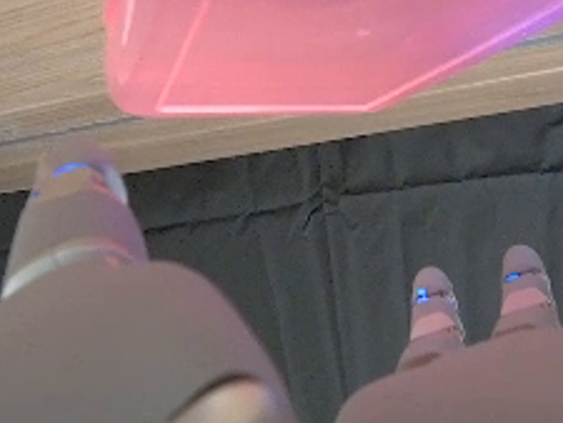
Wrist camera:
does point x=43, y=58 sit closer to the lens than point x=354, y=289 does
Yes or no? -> Yes.
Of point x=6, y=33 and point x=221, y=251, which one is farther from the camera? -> Point x=221, y=251.
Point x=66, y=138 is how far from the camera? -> About 543 mm.
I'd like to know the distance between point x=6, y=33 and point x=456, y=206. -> About 578 mm.
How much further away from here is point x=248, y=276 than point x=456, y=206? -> About 120 mm.
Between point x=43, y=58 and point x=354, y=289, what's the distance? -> About 552 mm.
